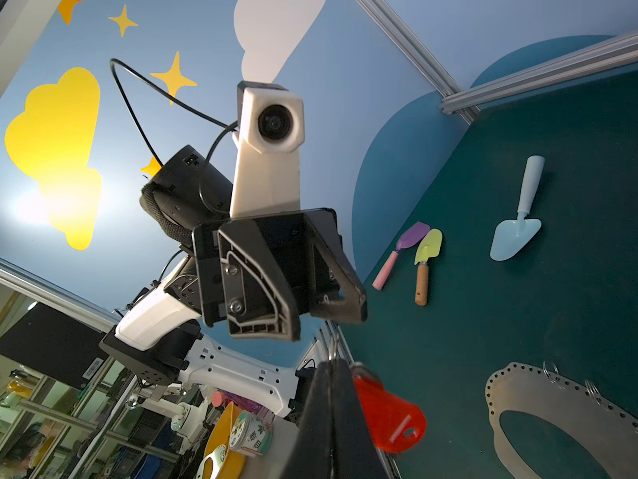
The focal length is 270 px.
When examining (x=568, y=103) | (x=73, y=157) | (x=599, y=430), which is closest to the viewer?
(x=599, y=430)

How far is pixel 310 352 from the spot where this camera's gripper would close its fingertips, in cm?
79.8

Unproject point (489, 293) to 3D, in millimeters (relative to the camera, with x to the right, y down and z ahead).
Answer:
(284, 83, 443)

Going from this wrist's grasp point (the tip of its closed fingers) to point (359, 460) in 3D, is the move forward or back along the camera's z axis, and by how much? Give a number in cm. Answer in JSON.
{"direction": "back", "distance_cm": 3.6}

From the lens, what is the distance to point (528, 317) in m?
0.38

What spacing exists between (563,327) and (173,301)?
48.4cm

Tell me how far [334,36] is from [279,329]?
75.6 centimetres

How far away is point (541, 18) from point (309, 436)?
69.7 centimetres

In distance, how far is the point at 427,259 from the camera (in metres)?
0.60

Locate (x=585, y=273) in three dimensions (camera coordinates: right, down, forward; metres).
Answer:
(0.350, 0.042, 0.342)

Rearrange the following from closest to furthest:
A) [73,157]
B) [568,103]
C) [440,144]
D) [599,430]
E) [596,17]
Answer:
[599,430], [596,17], [568,103], [73,157], [440,144]

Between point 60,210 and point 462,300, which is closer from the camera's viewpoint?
point 462,300

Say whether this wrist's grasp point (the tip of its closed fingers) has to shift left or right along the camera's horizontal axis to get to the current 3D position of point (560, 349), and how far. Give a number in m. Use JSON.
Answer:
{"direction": "right", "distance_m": 0.295}

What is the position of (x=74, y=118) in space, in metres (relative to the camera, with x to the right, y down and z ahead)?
(-0.561, -0.261, 0.619)

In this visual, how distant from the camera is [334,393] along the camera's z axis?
0.08 meters

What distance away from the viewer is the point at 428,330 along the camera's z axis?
0.51 metres

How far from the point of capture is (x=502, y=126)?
620 mm

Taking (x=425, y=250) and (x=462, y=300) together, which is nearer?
(x=462, y=300)

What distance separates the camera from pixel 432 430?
1.366 ft

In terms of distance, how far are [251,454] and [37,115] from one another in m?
0.92

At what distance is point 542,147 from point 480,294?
300 millimetres

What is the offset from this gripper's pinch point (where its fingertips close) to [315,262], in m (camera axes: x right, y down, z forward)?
(-0.005, -0.029, 0.083)

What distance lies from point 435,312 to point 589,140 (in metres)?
0.38

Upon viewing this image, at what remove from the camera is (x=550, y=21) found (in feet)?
1.44

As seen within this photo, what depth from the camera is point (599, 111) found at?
428mm

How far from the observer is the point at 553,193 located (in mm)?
429

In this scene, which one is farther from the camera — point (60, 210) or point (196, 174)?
point (60, 210)
